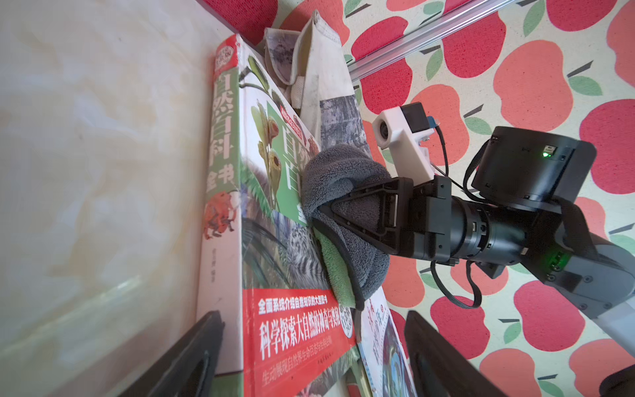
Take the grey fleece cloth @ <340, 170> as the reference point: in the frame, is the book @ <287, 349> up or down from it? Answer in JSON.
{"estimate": "down"}
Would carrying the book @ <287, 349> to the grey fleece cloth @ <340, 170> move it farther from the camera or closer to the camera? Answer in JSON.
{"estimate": "farther"}
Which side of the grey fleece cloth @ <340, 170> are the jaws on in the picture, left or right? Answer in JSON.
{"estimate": "left"}
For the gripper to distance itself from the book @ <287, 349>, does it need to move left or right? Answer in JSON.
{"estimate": "right"}
